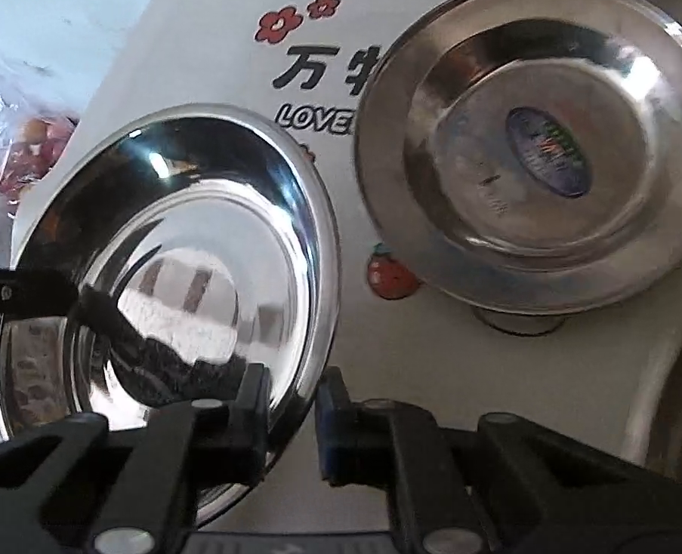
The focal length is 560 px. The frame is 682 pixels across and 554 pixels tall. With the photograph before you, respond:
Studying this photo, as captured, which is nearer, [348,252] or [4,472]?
[4,472]

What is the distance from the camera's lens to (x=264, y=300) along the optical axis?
0.180 meters

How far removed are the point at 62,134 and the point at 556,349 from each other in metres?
1.132

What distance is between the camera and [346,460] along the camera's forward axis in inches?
3.80

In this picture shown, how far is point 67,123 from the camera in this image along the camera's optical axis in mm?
1014

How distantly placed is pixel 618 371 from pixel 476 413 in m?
0.053

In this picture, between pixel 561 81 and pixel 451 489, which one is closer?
pixel 451 489

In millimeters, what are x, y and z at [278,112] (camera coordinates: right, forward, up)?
(-32, 285, 86)

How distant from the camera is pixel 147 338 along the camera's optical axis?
0.657 feet

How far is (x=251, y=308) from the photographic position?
0.182 meters

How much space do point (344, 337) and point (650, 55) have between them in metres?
0.180

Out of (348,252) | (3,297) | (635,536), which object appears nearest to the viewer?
(635,536)

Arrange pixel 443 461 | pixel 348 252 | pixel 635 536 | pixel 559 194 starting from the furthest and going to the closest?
1. pixel 348 252
2. pixel 559 194
3. pixel 443 461
4. pixel 635 536

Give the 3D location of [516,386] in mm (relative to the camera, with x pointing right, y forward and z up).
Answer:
(63, 191, -39)

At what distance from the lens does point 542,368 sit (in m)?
0.189

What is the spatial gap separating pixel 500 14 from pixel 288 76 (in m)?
0.120

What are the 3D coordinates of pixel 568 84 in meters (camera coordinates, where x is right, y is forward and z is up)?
(0.103, 0.226, 0.084)

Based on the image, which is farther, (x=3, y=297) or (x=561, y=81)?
(x=561, y=81)

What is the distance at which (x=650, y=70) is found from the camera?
0.205 m

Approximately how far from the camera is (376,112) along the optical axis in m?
0.235

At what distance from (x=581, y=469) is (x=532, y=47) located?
0.216 metres

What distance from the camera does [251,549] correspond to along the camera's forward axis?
0.184 feet

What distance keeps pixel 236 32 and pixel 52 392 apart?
0.247 meters
